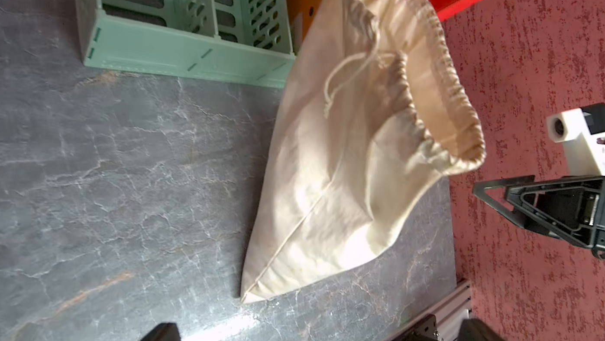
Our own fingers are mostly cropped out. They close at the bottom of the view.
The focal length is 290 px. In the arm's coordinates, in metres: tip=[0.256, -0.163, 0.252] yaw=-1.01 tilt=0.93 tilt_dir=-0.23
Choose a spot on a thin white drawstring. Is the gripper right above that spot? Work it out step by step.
Thin white drawstring: pixel (377, 41)
Going straight down, the gripper lands at: (137, 255)
Offset right in the image ~ 0.044 m
Offset up in the image ~ 0.114 m
Image right, in the arm's axes = (cos(yaw), sin(yaw)) = (cos(-1.01), sin(-1.01)) = (0.532, -0.847)
Image up, in the arm's axes = (-sin(yaw), cos(yaw)) = (0.847, 0.532)
Move = offset right * image right + offset up * image up = 0.044 * (0.532, -0.847) + 0.114 * (0.847, 0.532) = (0.120, 0.023) m
New position = tip + move = (0.256, -0.163) + (0.120, 0.023) = (0.376, -0.140) m
Length of the move = sqrt(0.120**2 + 0.023**2) = 0.122 m
Lined up (within 0.02 m)? 0.122 >= 0.02, so no
